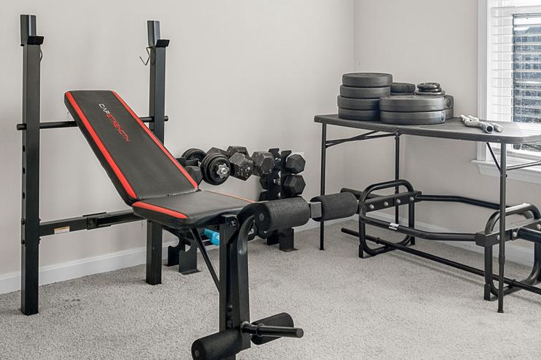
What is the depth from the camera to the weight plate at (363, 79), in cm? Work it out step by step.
Opposite edges: (341, 79), (392, 79)
Real size across the view ≈ 26.2 cm
Size in pixels = 392 - 341 = 51 px
Focal length ≈ 620 px
Distance = focal length · real size / size in pixels = 620 · 26.2 / 51 = 318.5 cm
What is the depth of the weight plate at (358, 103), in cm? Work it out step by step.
Opposite edges: (337, 101), (379, 103)
Real size across the view ≈ 22.3 cm
Size in pixels = √((379 - 337)² + (103 - 101)²) = 42 px
Distance = focal length · real size / size in pixels = 620 · 22.3 / 42 = 329.2 cm
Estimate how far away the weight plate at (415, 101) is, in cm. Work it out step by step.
Opposite edges: (380, 103), (452, 101)
Real size across the view ≈ 35.6 cm
Size in pixels = √((452 - 380)² + (103 - 101)²) = 72 px
Distance = focal length · real size / size in pixels = 620 · 35.6 / 72 = 306.6 cm
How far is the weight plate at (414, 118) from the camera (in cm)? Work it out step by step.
Opposite edges: (380, 117), (448, 117)
Real size across the view ≈ 34.5 cm
Size in pixels = 448 - 380 = 68 px
Distance = focal length · real size / size in pixels = 620 · 34.5 / 68 = 314.6 cm
